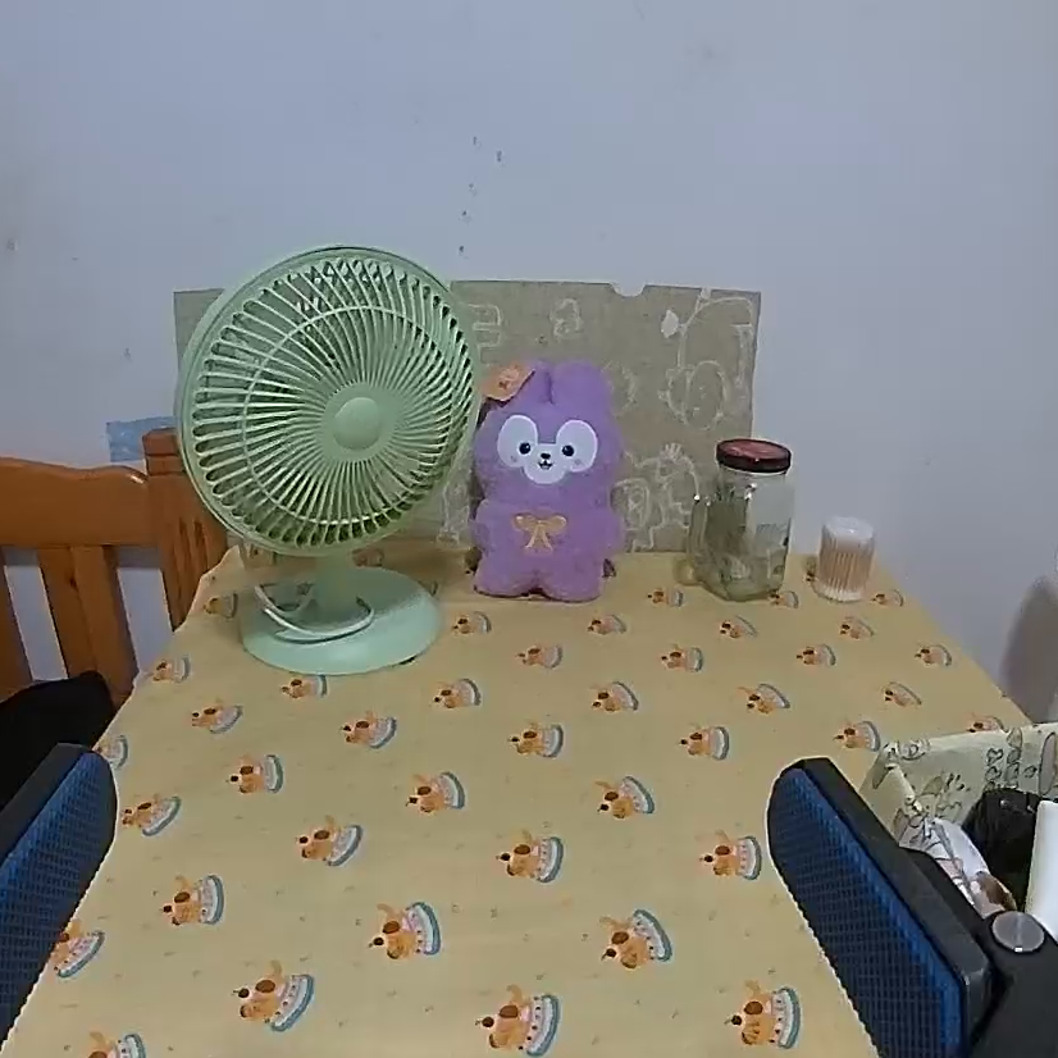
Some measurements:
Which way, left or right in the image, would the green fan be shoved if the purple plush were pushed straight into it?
left
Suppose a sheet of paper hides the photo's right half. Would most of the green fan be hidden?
no
